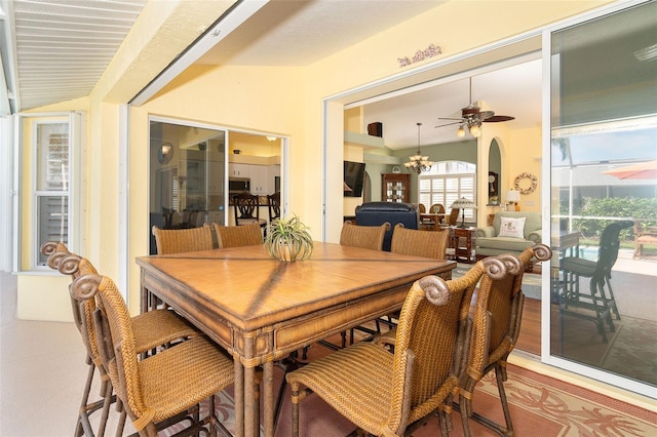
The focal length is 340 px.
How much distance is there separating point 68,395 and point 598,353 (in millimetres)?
3382

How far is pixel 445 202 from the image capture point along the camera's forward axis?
11242 millimetres

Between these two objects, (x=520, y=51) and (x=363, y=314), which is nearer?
(x=363, y=314)

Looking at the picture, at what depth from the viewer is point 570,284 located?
2.36m

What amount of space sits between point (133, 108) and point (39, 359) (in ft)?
7.38

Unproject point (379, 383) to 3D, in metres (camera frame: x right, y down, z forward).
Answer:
(0.19, 0.60, 1.25)

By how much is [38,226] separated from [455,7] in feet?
15.3

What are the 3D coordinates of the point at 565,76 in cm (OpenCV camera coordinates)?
(161, -97, 233)

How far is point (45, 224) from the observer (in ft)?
12.3

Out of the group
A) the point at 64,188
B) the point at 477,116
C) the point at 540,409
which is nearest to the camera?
the point at 540,409

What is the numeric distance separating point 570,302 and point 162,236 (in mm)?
2897

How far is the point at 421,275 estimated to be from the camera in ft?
5.76

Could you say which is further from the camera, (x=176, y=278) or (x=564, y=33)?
(x=564, y=33)

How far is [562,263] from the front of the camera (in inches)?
94.0

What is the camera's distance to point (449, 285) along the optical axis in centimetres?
94

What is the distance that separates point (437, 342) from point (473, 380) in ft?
1.26

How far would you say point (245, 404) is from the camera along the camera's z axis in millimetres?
1152

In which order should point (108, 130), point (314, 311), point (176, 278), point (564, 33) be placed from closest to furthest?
1. point (314, 311)
2. point (176, 278)
3. point (564, 33)
4. point (108, 130)

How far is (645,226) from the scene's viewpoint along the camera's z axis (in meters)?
2.04

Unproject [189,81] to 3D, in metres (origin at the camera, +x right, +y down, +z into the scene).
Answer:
(-1.45, -1.43, 3.57)

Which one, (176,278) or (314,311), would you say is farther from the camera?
(176,278)

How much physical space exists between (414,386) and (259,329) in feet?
1.68

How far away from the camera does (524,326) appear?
3.20 m
